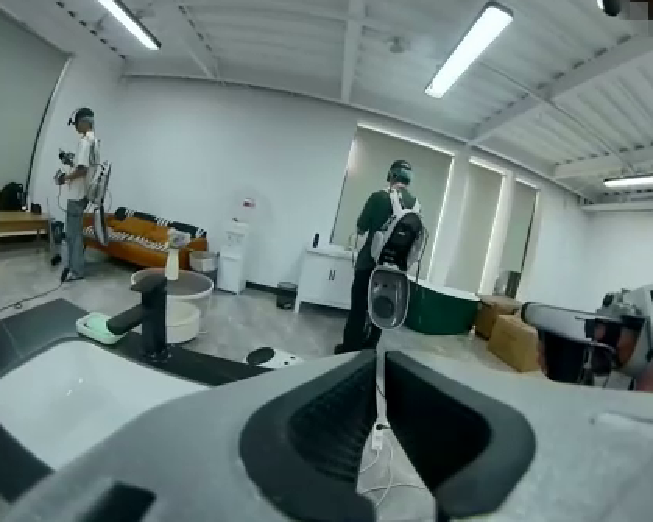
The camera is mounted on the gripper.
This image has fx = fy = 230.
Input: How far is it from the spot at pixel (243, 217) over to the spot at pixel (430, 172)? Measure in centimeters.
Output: 277.1
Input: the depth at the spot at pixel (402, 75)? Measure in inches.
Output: 82.7
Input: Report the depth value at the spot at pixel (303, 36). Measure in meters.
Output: 1.879
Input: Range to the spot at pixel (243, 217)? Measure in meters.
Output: 2.957
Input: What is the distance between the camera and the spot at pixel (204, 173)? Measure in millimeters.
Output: 3176
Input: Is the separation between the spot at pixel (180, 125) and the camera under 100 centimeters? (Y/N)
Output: N.
